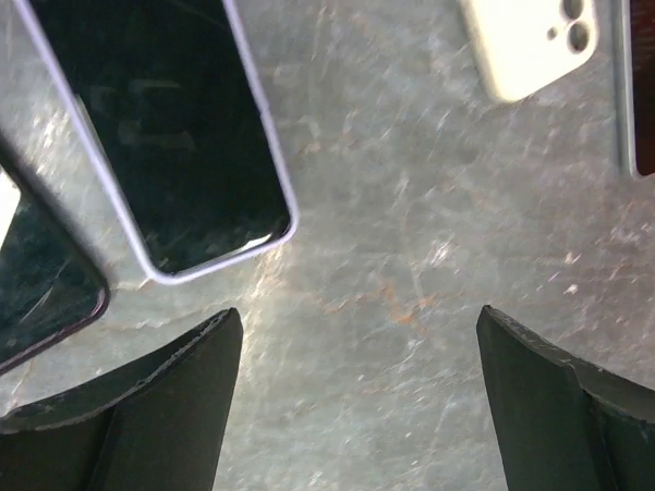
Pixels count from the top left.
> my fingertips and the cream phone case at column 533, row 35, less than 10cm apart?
No
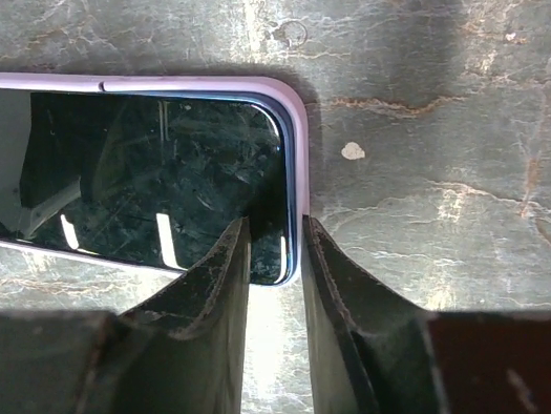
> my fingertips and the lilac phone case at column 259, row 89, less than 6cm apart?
Yes
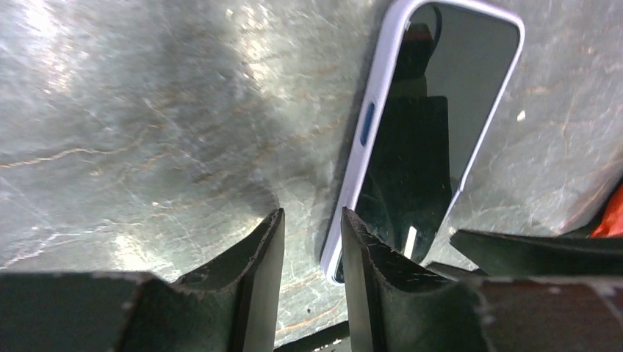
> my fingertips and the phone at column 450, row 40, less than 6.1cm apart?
No
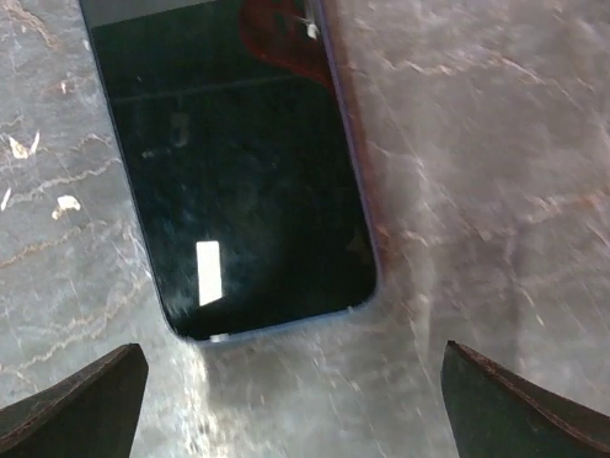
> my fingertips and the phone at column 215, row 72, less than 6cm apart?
No
